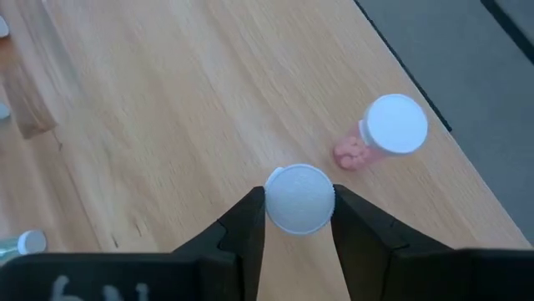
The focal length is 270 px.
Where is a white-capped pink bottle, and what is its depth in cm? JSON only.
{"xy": [299, 198], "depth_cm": 10.1}
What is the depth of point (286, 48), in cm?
18.8
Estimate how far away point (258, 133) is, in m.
0.174
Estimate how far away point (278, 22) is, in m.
0.192
